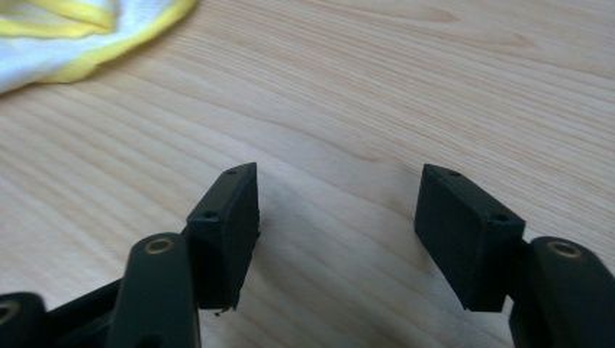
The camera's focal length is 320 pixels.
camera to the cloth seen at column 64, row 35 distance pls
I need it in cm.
14.4 cm.
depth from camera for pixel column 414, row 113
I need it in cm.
13.0 cm.
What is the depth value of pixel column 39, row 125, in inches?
5.1 in.
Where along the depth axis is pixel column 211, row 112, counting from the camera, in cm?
13.2 cm.
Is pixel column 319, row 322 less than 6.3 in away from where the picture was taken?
Yes.
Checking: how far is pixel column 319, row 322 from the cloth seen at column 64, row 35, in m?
0.166 m.
